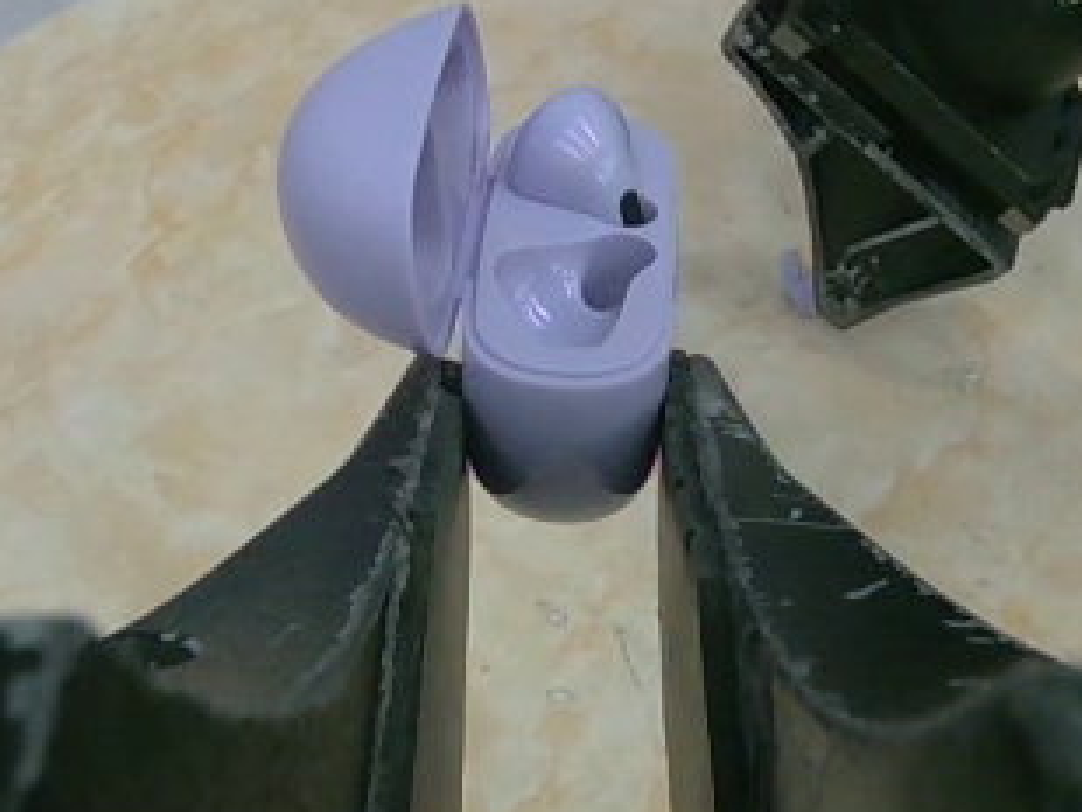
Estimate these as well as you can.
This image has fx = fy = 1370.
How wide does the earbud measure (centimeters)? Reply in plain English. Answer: roughly 1.3 centimeters
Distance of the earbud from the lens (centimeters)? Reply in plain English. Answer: Around 14.2 centimeters.
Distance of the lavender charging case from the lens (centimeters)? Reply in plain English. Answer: 11.9 centimeters.
